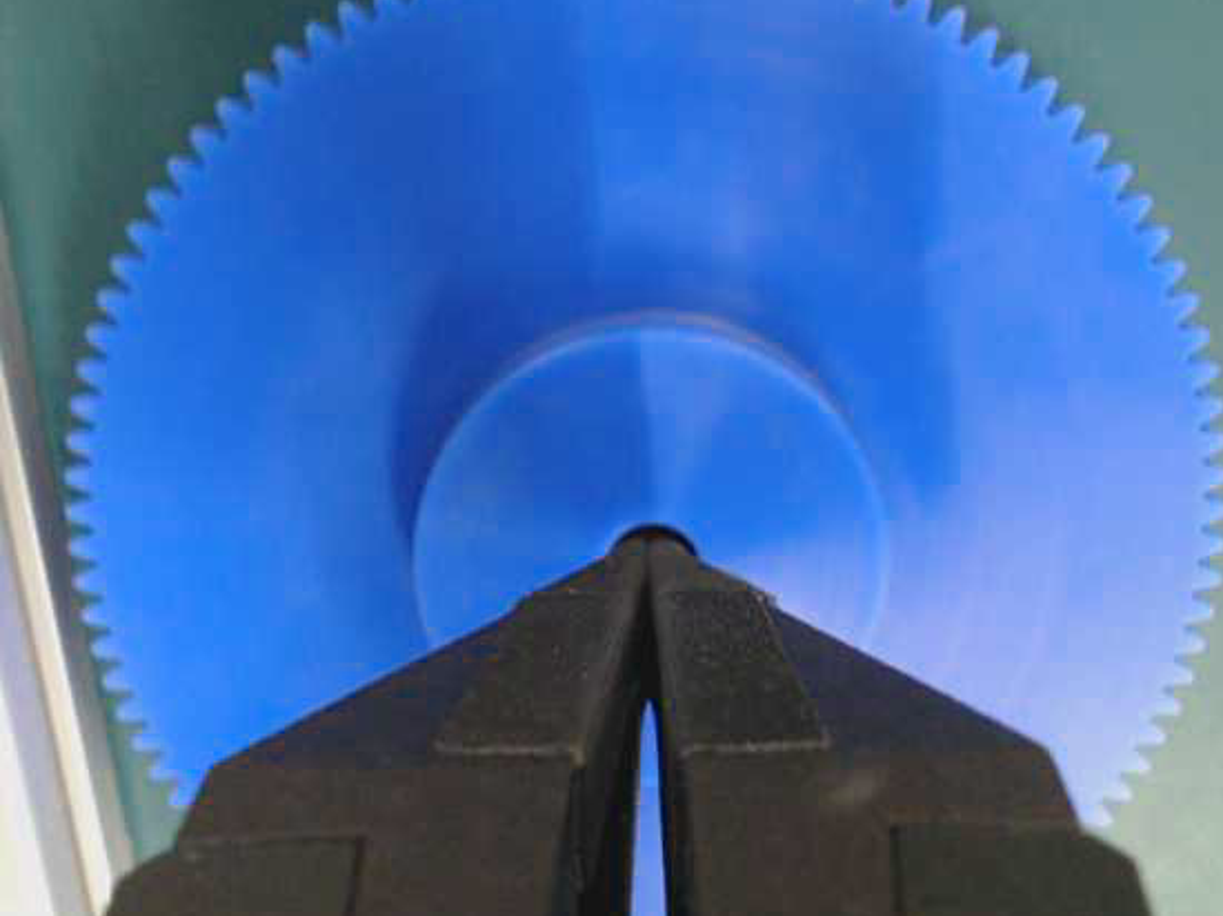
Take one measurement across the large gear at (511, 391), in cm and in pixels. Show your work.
Actual size: about 15.4 cm
Endpoints: (85, 381), (1219, 409)
Size in the image = sqrt((1219 - 85)^2 + (409 - 381)^2) = 1134 px
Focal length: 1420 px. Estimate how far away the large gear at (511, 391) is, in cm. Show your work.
Distance = focal length * actual size / size in the image = 1420 * 15.4 / 1134 = 19.3 cm
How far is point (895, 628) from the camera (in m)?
0.201
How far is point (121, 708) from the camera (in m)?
0.202
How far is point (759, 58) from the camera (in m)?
0.181
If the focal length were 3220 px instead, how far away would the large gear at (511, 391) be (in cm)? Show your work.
Distance = focal length * actual size / size in the image = 3220 * 15.4 / 1134 = 43.7 cm
